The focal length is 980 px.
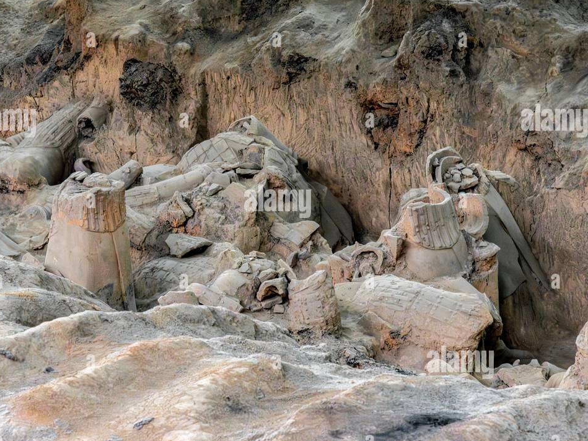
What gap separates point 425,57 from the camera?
964cm

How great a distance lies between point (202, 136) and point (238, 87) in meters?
0.77

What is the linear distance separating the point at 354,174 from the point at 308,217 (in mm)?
1199

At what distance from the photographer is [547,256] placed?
28.5ft

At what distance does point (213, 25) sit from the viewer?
38.1 ft

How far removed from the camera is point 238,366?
114 inches

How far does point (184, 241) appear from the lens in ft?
26.6

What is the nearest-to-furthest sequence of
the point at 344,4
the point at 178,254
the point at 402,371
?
the point at 402,371
the point at 178,254
the point at 344,4

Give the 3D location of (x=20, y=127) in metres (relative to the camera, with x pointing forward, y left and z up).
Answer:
(12.05, 3.37, 1.15)

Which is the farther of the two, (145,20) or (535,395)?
(145,20)

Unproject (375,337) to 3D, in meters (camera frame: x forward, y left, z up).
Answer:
(6.29, -0.52, -0.75)

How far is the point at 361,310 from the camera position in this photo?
6522mm

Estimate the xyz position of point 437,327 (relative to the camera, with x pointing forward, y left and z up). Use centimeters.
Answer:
(627, -91, -69)

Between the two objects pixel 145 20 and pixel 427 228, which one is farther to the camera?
pixel 145 20

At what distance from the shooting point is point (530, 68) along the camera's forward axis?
9311mm

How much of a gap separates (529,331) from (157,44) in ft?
18.3

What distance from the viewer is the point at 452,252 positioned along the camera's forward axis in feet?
23.8

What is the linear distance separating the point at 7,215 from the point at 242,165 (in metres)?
2.30

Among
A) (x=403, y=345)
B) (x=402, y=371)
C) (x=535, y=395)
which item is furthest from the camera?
(x=403, y=345)

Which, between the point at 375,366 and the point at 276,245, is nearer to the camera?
the point at 375,366

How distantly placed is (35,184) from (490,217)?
447 centimetres

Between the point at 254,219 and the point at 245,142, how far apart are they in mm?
1362

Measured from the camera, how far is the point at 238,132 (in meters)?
9.91
